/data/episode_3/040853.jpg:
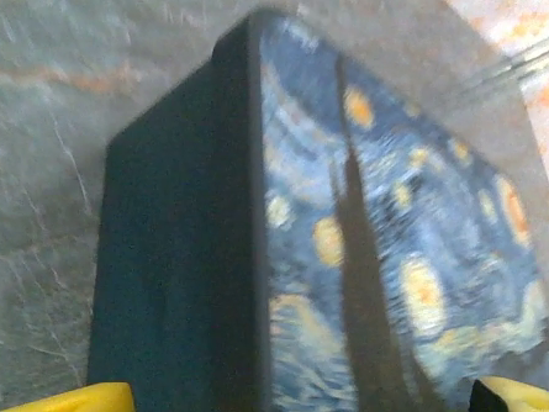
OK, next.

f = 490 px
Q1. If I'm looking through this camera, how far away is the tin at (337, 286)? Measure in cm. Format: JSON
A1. {"estimate_cm": 10.5}

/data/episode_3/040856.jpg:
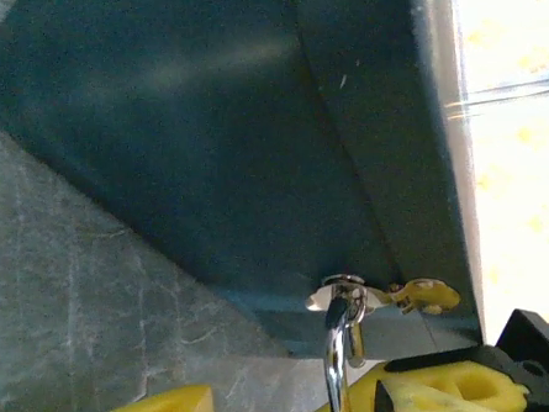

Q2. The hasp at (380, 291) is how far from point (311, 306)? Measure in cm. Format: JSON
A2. {"estimate_cm": 1.9}

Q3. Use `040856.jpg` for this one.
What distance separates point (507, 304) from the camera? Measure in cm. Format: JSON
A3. {"estimate_cm": 65.0}

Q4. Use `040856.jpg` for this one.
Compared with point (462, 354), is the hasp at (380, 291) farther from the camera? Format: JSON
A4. {"estimate": false}

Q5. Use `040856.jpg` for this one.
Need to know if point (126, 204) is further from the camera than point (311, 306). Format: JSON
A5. {"estimate": false}

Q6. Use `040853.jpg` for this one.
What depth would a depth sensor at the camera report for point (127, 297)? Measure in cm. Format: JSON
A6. {"estimate_cm": 12.8}

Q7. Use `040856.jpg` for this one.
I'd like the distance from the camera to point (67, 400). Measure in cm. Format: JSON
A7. {"estimate_cm": 9.4}

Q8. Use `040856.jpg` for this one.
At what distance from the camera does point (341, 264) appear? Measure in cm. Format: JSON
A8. {"estimate_cm": 11.1}

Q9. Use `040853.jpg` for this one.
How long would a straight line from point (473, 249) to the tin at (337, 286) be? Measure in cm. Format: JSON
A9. {"estimate_cm": 8.2}

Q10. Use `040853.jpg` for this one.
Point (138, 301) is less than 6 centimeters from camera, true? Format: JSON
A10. {"estimate": false}

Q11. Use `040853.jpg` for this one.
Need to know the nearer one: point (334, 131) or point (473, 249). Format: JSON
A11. {"estimate": "point (334, 131)"}

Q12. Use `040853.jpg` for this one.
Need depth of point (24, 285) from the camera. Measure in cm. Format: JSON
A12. {"estimate_cm": 13.3}

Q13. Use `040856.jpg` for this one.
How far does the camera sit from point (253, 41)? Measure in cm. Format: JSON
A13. {"estimate_cm": 6.3}

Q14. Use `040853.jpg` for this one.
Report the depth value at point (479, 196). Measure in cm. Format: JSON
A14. {"estimate_cm": 18.6}

